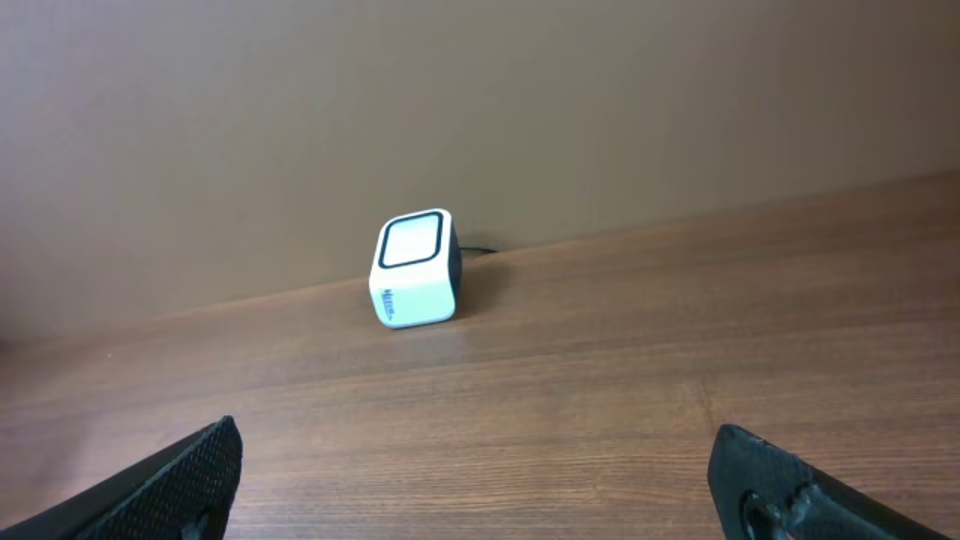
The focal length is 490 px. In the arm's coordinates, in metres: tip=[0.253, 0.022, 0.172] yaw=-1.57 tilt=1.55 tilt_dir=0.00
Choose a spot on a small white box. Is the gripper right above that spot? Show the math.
Small white box: pixel (414, 272)
Spot straight below the gripper: below the picture
Gap right in the picture ≈ -0.100 m
Gap up in the picture ≈ 0.381 m
Picture right, in the arm's axes = (cos(yaw), sin(yaw)) = (cos(-1.57), sin(-1.57)) = (0.001, -1.000)
Picture up, in the arm's axes = (-sin(yaw), cos(yaw)) = (1.000, 0.001)
Move = gap right × picture right + gap up × picture up = -0.100 × (0.001, -1.000) + 0.381 × (1.000, 0.001) = (0.381, 0.100) m
Goal = tip + move = (0.253, 0.022) + (0.381, 0.100) = (0.634, 0.122) m
Distance to move = √(0.381² + 0.100²) = 0.394 m
Lined up (within 0.02 m)? 0.394 ≥ 0.02, so no
